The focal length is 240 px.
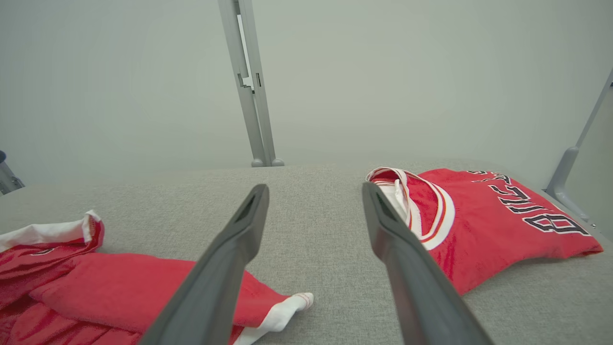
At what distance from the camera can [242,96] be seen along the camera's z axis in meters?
0.68

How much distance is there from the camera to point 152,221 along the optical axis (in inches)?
12.81

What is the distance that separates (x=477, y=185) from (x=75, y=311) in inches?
16.82

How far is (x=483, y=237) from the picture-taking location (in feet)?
0.72

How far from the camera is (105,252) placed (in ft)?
0.93

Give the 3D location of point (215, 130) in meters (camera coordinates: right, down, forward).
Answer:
(-0.285, -0.131, 0.735)

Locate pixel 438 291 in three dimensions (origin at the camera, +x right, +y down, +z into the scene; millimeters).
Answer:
(35, 32, 62)

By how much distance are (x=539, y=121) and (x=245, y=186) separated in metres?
0.84

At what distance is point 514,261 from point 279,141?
2.046 ft

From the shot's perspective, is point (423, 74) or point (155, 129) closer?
point (423, 74)

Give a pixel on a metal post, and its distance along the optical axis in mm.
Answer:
(246, 90), 670 mm

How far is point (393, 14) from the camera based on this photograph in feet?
1.81

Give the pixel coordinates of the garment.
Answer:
(120, 287)

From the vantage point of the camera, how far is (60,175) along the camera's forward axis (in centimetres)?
85.4

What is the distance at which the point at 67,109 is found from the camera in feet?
2.37

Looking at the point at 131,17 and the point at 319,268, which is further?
the point at 131,17

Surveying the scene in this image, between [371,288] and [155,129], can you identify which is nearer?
[371,288]

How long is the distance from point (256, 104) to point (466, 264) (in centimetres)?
62.4

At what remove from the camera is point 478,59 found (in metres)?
0.59

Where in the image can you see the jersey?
(479, 216)
